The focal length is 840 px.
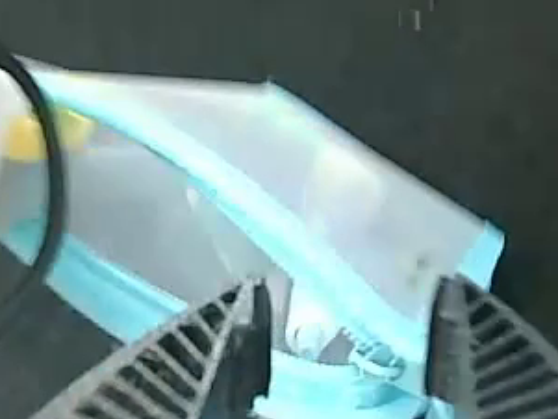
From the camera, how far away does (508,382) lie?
10.6 centimetres

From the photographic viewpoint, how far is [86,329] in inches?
14.81

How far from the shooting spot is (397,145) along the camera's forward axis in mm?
368

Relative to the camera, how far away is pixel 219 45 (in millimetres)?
400

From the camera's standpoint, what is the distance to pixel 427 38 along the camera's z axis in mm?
378

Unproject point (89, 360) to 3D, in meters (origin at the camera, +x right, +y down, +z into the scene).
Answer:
(-0.081, 0.065, 0.372)

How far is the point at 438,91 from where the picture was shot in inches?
14.57

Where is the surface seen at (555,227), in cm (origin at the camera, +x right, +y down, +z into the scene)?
(11.5, 0.7, 34.4)

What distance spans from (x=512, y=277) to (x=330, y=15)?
0.484 ft

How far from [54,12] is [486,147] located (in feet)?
0.736

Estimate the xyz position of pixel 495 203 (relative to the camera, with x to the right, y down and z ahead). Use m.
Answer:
(0.092, -0.003, 0.351)

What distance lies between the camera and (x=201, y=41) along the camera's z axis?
0.402 m

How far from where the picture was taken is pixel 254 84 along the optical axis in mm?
390

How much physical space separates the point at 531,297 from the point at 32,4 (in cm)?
28.1

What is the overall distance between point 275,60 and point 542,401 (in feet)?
1.006

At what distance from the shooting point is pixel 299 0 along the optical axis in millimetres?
397

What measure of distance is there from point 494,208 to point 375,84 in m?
0.078
